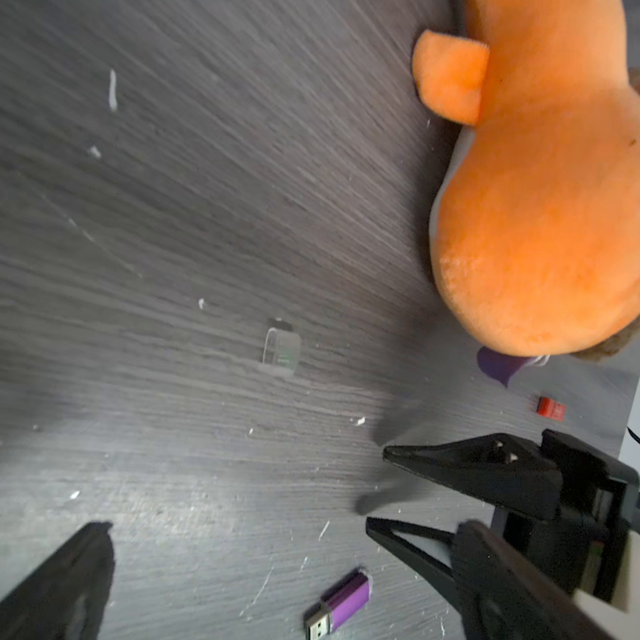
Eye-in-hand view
Operator: what depth is the purple usb drive located at (347, 598) at
Options: 21.4 centimeters | 10.0 centimeters
Robot: 21.4 centimeters
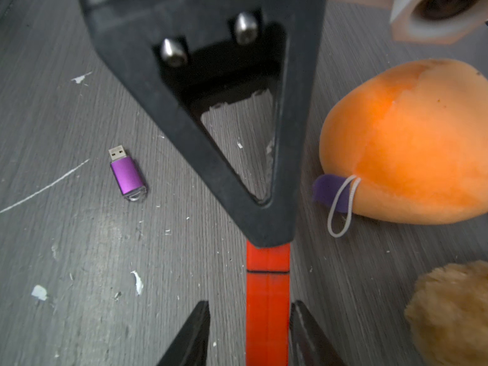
Operator: what depth is the orange plush toy located at (419, 136) at
Options: 18.3 centimeters | 11.4 centimeters
Robot: 11.4 centimeters
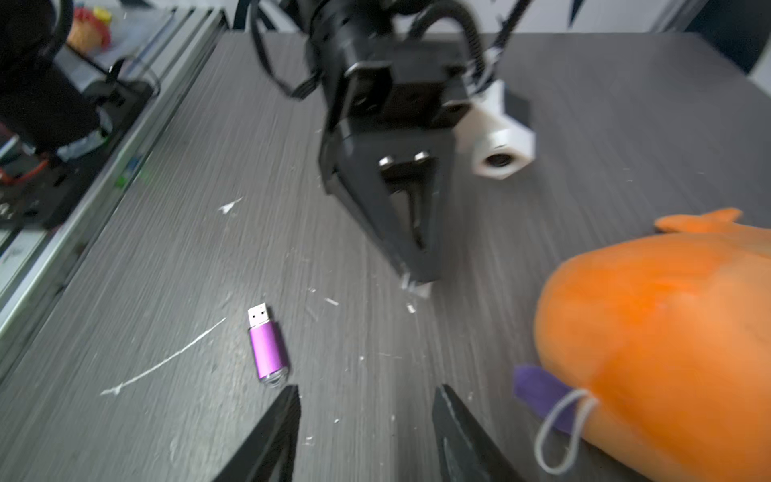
Operator: what depth is the purple usb drive located at (263, 330) at
Options: 18.0 centimeters | 10.6 centimeters
Robot: 18.0 centimeters
